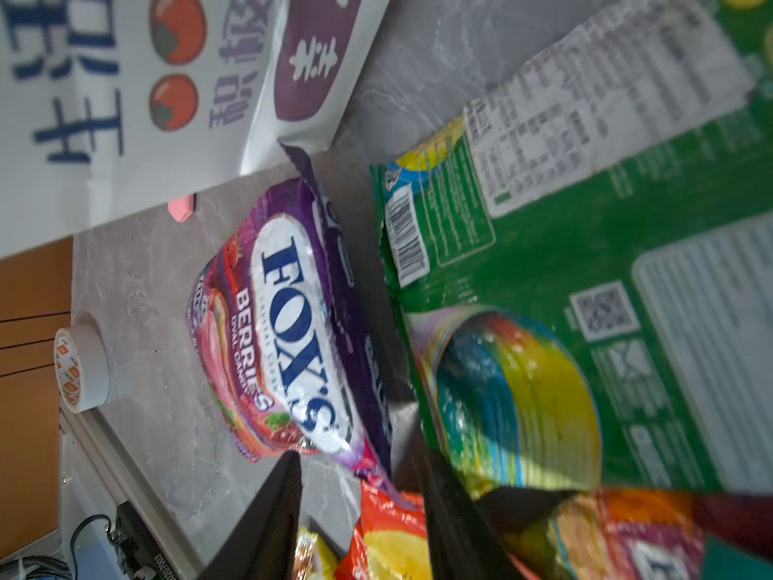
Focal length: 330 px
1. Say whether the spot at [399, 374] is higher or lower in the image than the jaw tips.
The spot at [399, 374] is higher in the image.
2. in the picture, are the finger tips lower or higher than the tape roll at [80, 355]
In the picture, the finger tips appear lower than the tape roll at [80, 355].
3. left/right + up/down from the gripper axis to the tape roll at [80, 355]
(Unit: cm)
Shift 29.9 centimeters left and 13.8 centimeters down.
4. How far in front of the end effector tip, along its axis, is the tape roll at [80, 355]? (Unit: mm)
Something like 221 millimeters.
